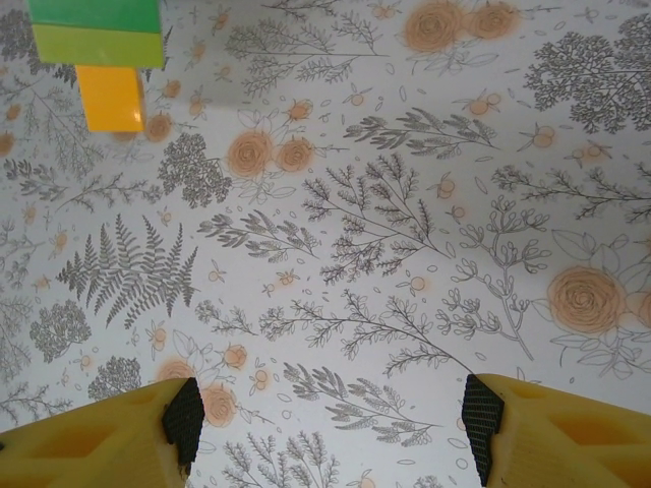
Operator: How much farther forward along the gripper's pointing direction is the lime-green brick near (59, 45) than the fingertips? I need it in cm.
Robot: 16.7 cm.
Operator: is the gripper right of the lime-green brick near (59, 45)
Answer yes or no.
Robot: Yes.
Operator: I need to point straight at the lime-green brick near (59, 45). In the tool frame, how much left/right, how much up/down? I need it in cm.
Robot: Left 14.4 cm / up 7.9 cm.
